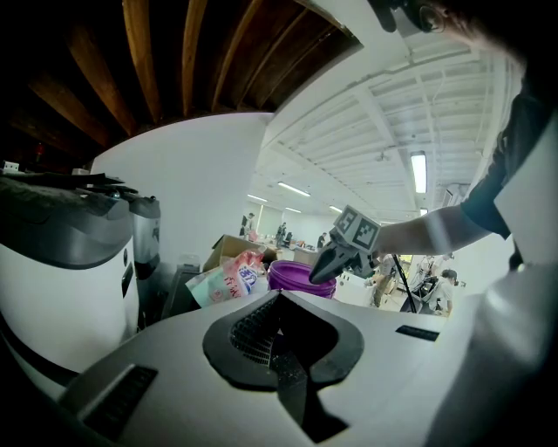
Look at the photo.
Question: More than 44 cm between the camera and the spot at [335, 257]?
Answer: no

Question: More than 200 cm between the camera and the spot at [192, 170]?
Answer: no

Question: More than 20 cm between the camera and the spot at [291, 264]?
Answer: yes

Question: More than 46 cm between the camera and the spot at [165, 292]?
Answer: yes

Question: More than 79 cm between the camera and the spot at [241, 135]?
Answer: yes

